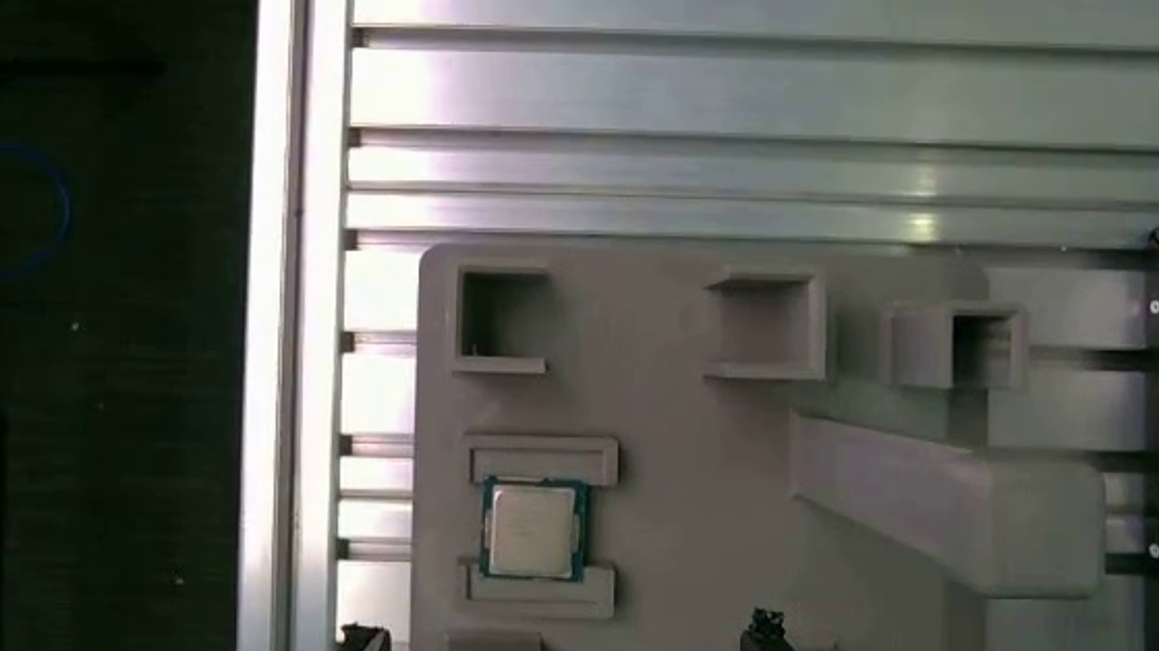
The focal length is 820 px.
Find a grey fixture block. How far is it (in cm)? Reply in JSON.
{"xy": [1012, 529], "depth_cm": 17.0}
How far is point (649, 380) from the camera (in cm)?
31.1
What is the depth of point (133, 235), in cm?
118.6
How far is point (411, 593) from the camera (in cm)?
30.8
